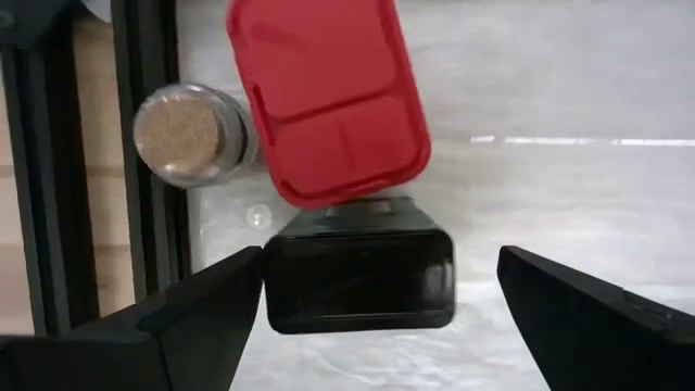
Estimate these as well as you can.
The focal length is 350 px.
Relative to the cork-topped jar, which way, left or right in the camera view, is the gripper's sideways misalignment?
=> right
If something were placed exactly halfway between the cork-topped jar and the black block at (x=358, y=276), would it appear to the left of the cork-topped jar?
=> no
